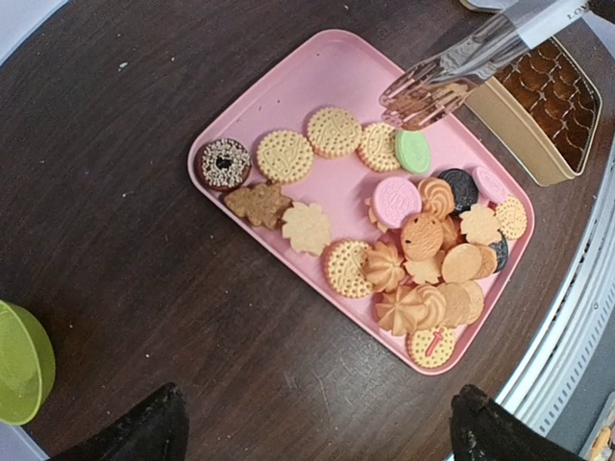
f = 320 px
Robot self-check: advance 10 cm in gripper direction; still short of the tan cookie @ [261, 204]?

yes

Is the gripper going to be short of the pink tray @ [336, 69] even after moving 50 cm in the direction it points?

no

How far off is the black cookie @ [464, 187] from the hand's fingertips?

approximately 25.9 cm

